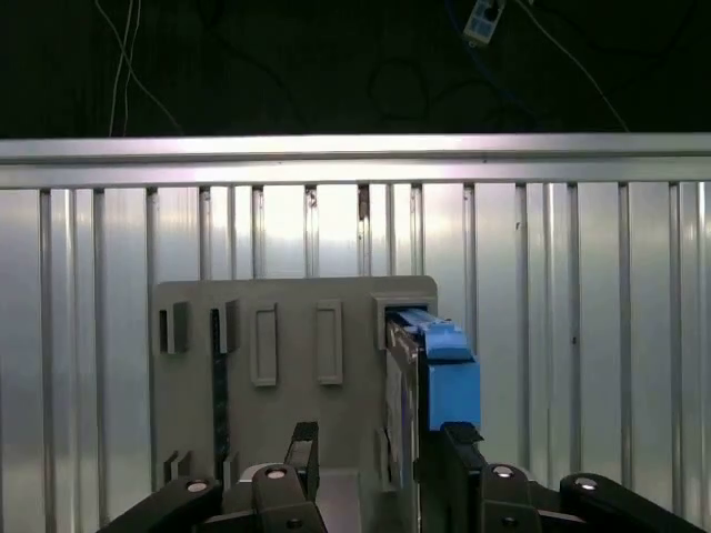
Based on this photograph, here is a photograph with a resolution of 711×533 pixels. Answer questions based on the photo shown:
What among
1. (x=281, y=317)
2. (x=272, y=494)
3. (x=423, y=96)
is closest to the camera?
(x=272, y=494)

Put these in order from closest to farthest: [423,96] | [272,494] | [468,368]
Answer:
[272,494] < [468,368] < [423,96]

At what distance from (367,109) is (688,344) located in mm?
962

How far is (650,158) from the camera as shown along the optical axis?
335 millimetres

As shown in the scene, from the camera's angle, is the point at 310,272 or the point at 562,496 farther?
the point at 310,272

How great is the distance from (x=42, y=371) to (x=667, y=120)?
142.6cm

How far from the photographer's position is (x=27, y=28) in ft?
3.77

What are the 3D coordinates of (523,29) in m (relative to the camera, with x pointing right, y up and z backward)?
(0.448, 0.634, -1.144)

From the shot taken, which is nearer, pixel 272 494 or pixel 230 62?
pixel 272 494

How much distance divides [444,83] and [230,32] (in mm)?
576

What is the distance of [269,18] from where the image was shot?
45.02 inches

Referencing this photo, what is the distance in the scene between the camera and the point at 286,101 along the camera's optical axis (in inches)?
44.92

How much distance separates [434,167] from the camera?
0.33 meters

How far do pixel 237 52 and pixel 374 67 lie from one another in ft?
1.19

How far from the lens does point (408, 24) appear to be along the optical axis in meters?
1.14

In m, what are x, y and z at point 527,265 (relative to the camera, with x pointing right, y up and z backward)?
(0.133, 0.004, -0.335)

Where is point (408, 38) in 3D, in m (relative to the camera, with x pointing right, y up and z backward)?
(0.144, 0.608, -1.142)

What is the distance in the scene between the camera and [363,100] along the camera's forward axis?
114.1 cm

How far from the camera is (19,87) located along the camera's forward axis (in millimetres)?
1147

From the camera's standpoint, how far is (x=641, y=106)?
1.15 meters

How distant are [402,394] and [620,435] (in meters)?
0.23

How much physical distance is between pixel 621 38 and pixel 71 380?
1414 millimetres
